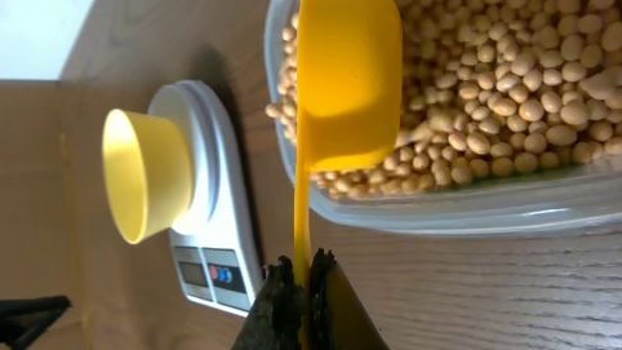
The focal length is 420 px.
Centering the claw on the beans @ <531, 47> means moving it 7.9 cm to the right and 4.4 cm up.
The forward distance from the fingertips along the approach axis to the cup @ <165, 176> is 22.4 cm.
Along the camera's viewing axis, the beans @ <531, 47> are 13.8 cm out.
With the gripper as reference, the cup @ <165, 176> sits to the left.
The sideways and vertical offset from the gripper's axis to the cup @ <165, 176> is 10.4 cm to the left and 9.0 cm down.
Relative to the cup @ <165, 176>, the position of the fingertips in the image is lower.
